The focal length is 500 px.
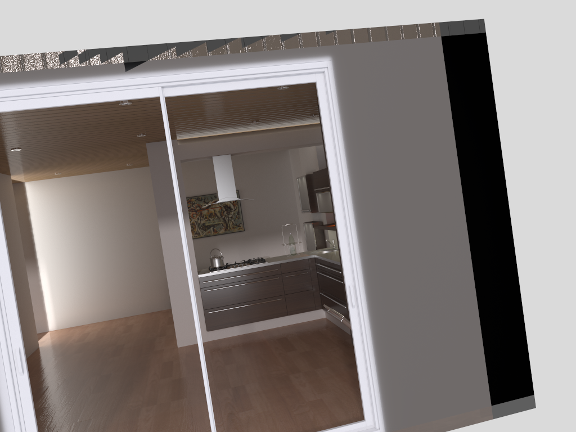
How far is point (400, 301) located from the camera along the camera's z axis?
349cm

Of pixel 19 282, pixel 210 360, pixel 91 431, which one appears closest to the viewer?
pixel 91 431

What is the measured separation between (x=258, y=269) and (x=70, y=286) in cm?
428

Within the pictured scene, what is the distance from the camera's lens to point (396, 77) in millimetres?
3486

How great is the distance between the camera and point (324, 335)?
610 centimetres

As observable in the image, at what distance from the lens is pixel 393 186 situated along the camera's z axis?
3.48m

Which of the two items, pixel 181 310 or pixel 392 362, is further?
pixel 181 310

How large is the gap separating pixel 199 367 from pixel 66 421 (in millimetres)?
1459

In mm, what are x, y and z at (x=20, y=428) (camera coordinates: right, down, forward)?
(-1606, 1278, 2995)

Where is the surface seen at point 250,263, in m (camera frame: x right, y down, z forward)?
(-0.52, 0.65, 6.81)

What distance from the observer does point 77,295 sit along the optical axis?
9045 millimetres

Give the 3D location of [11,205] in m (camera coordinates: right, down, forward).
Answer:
(-4.17, -0.16, 7.52)

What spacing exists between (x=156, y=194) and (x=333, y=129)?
145 inches

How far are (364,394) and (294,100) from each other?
2.94 metres

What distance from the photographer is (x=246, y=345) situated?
20.3 feet

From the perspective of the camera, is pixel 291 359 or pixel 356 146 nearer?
pixel 356 146

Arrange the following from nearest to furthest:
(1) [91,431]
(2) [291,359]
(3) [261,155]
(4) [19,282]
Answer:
(1) [91,431] → (2) [291,359] → (4) [19,282] → (3) [261,155]

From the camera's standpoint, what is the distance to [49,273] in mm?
8948

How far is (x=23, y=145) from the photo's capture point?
5.39 meters

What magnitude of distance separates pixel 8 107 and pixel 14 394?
1721 millimetres

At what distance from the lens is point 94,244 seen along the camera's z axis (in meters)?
9.11

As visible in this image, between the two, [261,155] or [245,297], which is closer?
[245,297]

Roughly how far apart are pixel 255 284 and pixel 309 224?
1.64 meters
